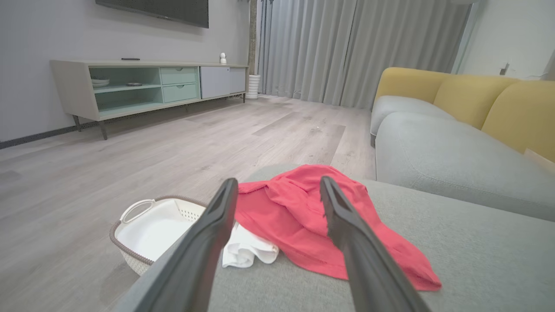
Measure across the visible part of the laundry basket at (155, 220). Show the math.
Real size: about 24.2 cm
Edge pixels: (122, 254), (180, 196)
Size in pixels = sqrt((180 - 122)^2 + (254 - 196)^2) = 82 px
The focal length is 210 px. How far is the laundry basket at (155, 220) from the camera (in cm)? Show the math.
Depth = focal length * real size / size in pixels = 210 * 24.2 / 82 = 62.0 cm
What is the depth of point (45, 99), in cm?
135.1
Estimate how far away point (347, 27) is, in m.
3.22
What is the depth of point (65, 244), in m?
0.67
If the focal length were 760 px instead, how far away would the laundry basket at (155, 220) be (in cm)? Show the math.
Depth = focal length * real size / size in pixels = 760 * 24.2 / 82 = 224.3 cm
